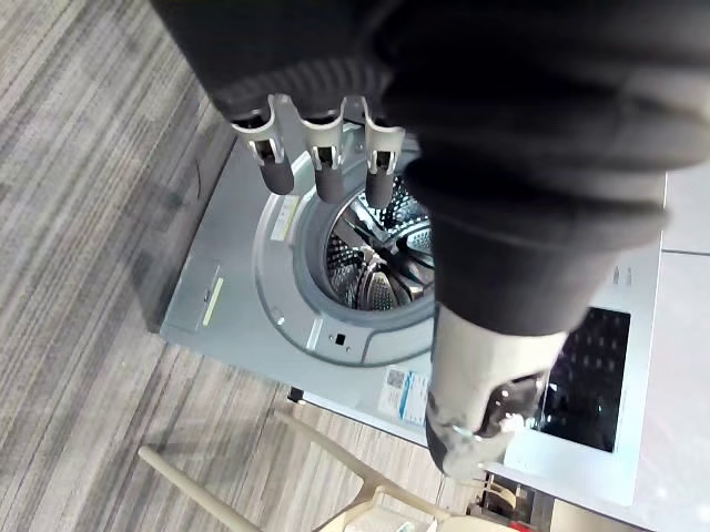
**Please tell me the depth of pixel (417, 190) as seen from the camera. Use millimetres.**
68 millimeters.

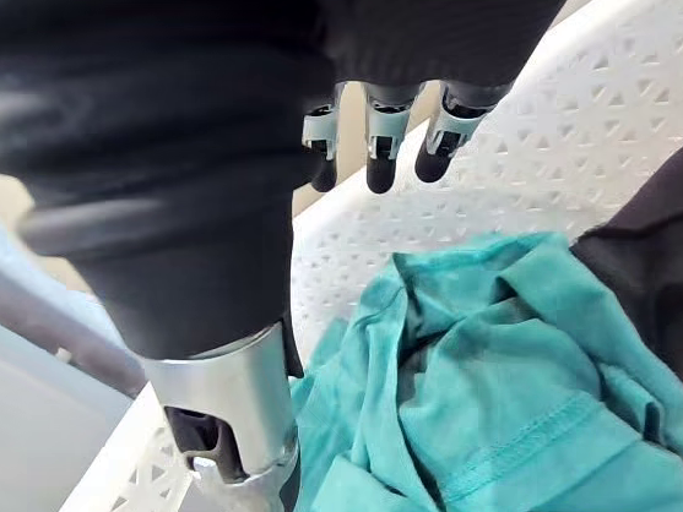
**Please tell me the depth of pixel (200, 390) as seen from the camera. Use millimetres.**
59 millimeters.

